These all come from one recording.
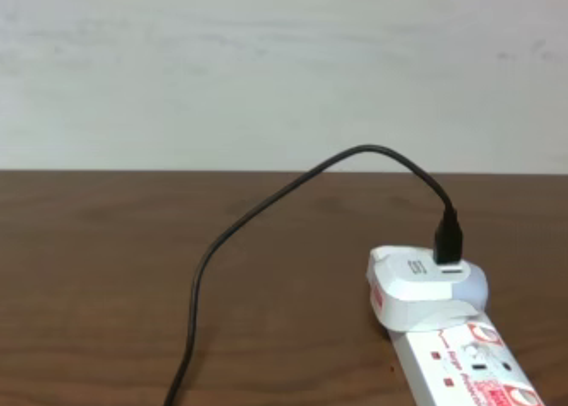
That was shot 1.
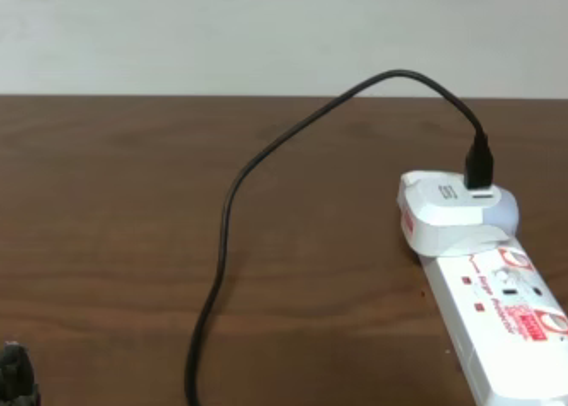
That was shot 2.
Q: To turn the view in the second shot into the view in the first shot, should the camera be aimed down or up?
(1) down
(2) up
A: (2) up
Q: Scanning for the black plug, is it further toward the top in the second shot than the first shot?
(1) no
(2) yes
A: (2) yes
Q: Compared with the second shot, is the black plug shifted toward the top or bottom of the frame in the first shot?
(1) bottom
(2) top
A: (1) bottom
